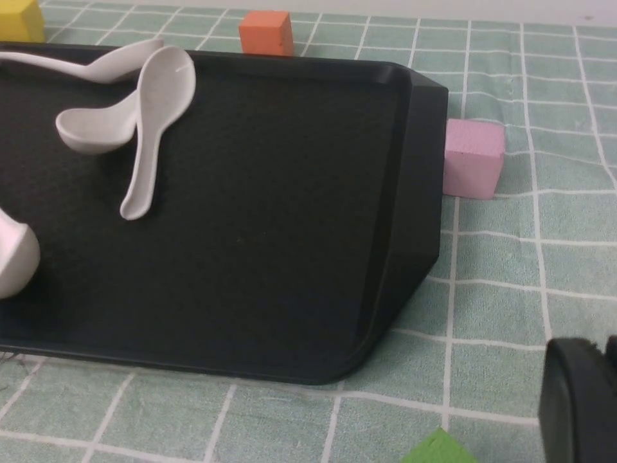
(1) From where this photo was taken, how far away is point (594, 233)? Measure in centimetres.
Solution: Approximately 31.6 centimetres.
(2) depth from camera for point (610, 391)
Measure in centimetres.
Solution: Estimated at 8.8 centimetres.
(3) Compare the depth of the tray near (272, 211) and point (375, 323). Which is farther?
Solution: Farther: the tray near (272, 211)
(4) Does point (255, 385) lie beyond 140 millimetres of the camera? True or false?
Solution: True
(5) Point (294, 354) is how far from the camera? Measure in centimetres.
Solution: Looks like 27.8 centimetres.
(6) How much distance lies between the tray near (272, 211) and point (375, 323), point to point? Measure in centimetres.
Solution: Approximately 11.7 centimetres.
